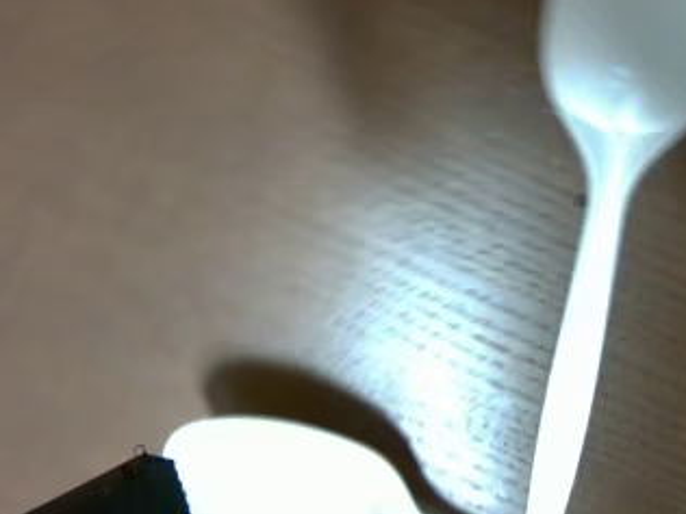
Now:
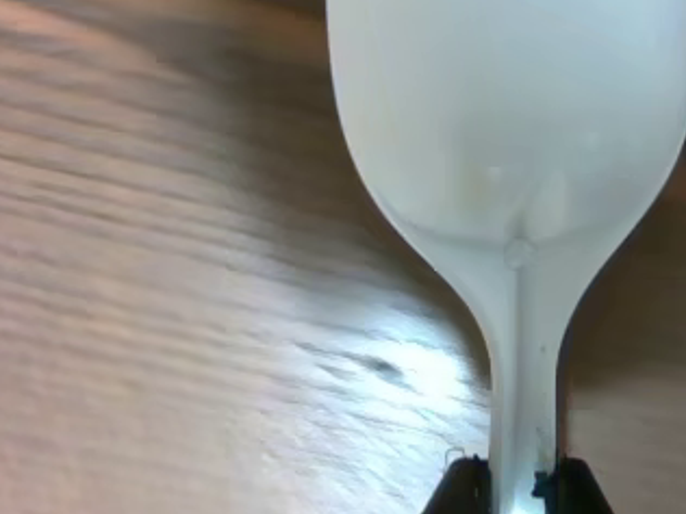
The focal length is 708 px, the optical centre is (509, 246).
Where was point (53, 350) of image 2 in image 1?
[358, 153]
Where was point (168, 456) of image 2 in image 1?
[405, 250]
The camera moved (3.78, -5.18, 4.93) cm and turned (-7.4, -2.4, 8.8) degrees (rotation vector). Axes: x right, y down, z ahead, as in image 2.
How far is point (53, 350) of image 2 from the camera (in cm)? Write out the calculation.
Same point in image 1: (358, 153)
Lens distortion: small
Without the rotation = (358, 153) rotated by (7.4, 2.4, -8.8) degrees = (366, 82)
Disparity in x = 366 − 53 = 313 px
Pixels from centre = 366 − 509 = -143 px
Depth = (focal length × move right − pixels from centre × move ahead) / disparity = (708 × 3.78 − (-143) × 4.93) / 313 = (2676.24 − (-704.99)) / 313 = 3381.23 / 313 = 10.8 cm
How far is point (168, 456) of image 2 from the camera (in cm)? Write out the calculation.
Same point in image 1: (405, 250)
Lens distortion: small
Without the rotation = (405, 250) rotated by (7.4, 2.4, -8.8) degrees = (429, 172)
Disparity in y = 172 − 456 = -284 px
Pixels from centre = 172 − 246 = -74 px
Depth = (focal length × move down − pixels from centre × move ahead) / disparity = (708 × (-5.18) − (-74) × 4.93) / (-284) = (-3667.44 − (-364.82)) / (-284) = -3302.62 / (-284) = 11.6 cm
